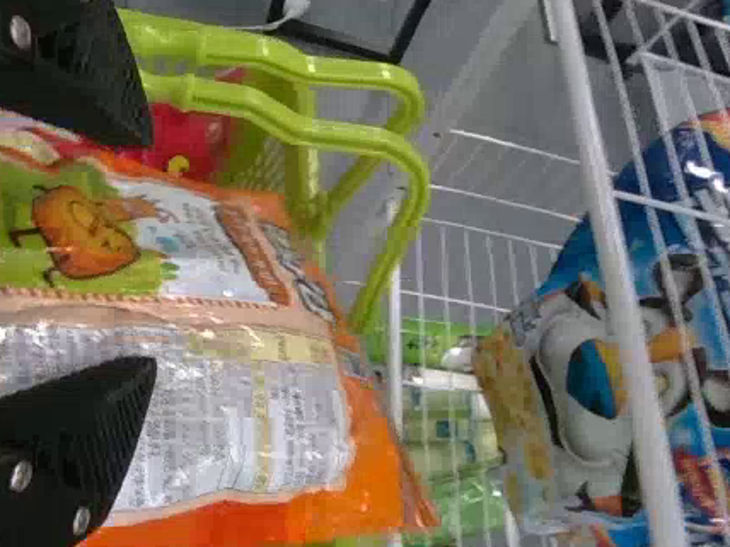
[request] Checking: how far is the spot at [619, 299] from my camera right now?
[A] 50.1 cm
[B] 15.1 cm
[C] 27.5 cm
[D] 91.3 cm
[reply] [C]
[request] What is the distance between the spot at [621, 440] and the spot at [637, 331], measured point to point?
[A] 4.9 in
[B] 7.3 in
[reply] [B]
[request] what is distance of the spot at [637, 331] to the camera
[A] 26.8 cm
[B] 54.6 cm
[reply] [A]
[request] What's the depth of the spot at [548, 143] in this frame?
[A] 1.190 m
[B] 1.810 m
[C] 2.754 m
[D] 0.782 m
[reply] [B]
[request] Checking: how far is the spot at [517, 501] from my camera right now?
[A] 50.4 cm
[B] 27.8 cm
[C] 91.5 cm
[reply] [A]
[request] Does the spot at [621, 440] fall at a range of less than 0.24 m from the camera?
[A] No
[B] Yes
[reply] [A]
